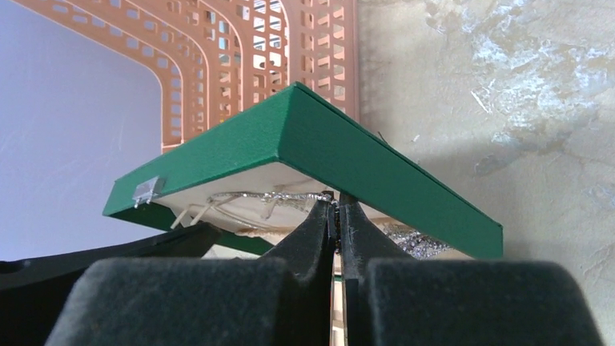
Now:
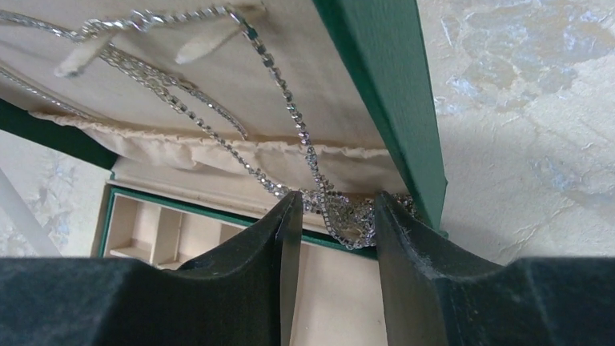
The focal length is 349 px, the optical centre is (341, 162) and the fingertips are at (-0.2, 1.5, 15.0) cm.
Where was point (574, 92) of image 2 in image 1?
[603, 121]
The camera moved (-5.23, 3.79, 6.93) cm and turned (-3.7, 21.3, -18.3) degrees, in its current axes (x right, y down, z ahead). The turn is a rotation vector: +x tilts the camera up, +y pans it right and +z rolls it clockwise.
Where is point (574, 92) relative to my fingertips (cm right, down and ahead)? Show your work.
In image 1: (603, 121)
Lens distortion: small
Without the rotation = (603, 121) rotated by (3.7, -21.3, 18.3) degrees = (443, 159)
Disparity in x = 443 − 574 = -131 px
Pixels from centre = 443 − 341 = 102 px
Depth = (focal length × move right − pixels from centre × move ahead) ÷ disparity = (349 × (-5.23) − 102 × 6.93) ÷ (-131) = (-1825.27 − 706.86) ÷ (-131) = -2532.13 ÷ (-131) = 19.3 cm
Right of the camera = (x − centre x) × depth ÷ focal length = (574 − 341) × 19.3 ÷ 349 = 12.9 cm
Down from the camera = (y − centre y) × depth ÷ focal length = (92 − 162) × 19.3 ÷ 349 = -3.9 cm
Offset = (right, down, depth) − fingertips = (12.9, -3.9, 19.3) − (-0.2, 1.5, 15.0) = (13.1, -5.4, 4.3) cm
Is that point where the fingertips would close? no
